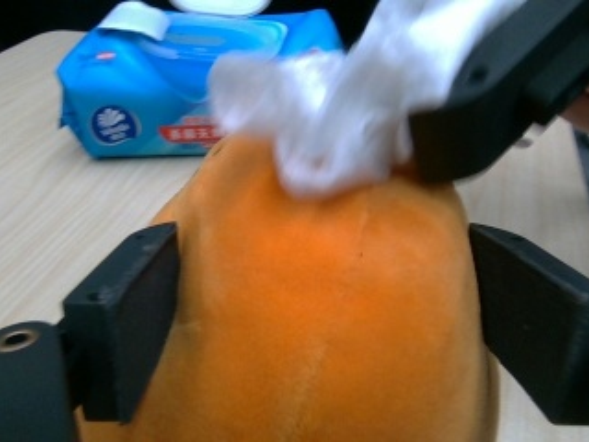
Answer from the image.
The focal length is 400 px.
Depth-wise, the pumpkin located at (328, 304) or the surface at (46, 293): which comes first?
the pumpkin located at (328, 304)
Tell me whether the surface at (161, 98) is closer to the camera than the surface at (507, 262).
no
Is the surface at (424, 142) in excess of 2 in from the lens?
yes
